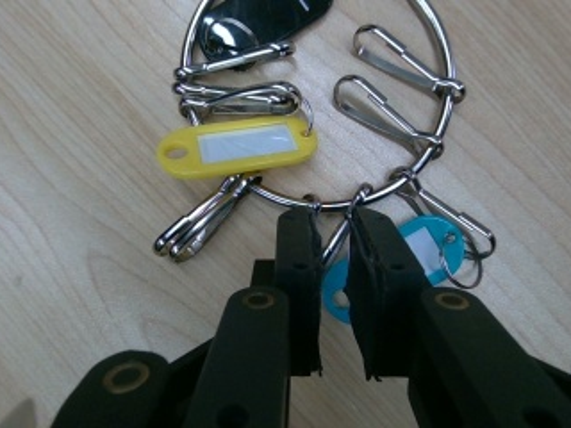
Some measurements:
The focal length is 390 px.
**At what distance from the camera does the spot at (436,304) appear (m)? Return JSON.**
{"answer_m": 0.068}

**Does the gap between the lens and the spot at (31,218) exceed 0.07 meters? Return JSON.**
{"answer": true}

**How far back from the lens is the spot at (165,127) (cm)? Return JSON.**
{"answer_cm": 12.8}

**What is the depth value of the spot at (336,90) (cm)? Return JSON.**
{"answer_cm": 12.4}

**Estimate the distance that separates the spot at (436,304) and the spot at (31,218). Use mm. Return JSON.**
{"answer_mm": 127}

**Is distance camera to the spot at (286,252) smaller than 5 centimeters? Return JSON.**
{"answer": false}

